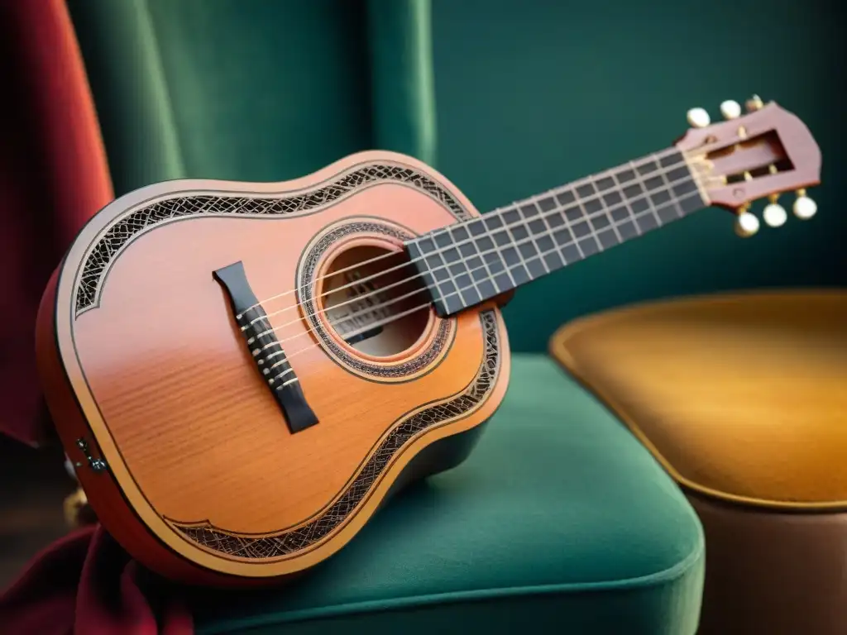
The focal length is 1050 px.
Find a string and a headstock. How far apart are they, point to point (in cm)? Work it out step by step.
String: at (495, 211), depth ≈ 94.5 cm
Headstock: at (752, 160), depth ≈ 101.0 cm
Difference in the image plane ≈ 25.8 cm
Depth difference = 101.0 − 94.5 = 6.5 cm
Straight-line distance = √(difference in the image plane² + depth difference²) = √(25.8² + 6.5²) = 26.6 cm
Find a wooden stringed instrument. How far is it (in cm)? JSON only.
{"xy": [332, 336], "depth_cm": 86.5}
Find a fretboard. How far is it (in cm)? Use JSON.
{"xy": [553, 230], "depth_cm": 94.8}
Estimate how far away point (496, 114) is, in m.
1.34
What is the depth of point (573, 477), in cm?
92.0
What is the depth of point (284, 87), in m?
1.17
